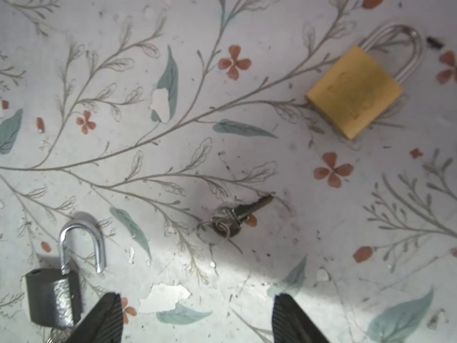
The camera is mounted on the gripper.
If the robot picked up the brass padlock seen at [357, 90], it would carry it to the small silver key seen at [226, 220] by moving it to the left in the frame.
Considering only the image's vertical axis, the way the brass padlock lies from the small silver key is up.
